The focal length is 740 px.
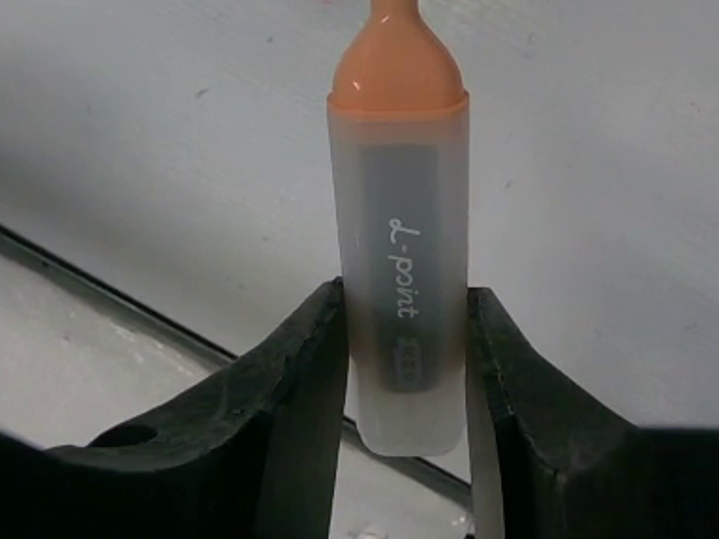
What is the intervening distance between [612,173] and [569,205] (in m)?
0.02

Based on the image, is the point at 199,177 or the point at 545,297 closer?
the point at 545,297

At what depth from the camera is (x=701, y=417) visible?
32.0cm

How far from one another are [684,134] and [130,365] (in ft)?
0.93

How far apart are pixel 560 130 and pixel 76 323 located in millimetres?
254

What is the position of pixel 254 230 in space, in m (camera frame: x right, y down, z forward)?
(-0.048, -0.019, 0.352)

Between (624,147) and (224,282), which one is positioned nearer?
(624,147)

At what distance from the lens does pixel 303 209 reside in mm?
343

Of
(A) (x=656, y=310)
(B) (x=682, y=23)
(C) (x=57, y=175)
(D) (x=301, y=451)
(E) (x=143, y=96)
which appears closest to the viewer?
(D) (x=301, y=451)

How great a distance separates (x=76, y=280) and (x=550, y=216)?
0.775 feet

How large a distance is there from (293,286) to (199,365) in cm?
6.4

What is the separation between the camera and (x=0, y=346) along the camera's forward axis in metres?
0.40

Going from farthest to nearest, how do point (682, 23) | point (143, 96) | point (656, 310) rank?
1. point (143, 96)
2. point (656, 310)
3. point (682, 23)

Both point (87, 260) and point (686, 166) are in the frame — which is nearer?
point (686, 166)

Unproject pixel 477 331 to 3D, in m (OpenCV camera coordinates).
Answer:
(0.019, 0.010, 0.116)

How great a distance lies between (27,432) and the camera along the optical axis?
41.2cm

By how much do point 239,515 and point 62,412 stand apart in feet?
1.20

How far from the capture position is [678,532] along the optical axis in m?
0.03

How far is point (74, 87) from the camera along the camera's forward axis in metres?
0.36

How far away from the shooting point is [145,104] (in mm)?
349

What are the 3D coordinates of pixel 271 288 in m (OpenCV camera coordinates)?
(-0.041, 0.008, 0.358)

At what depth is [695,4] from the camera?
27.4cm

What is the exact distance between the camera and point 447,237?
0.416ft
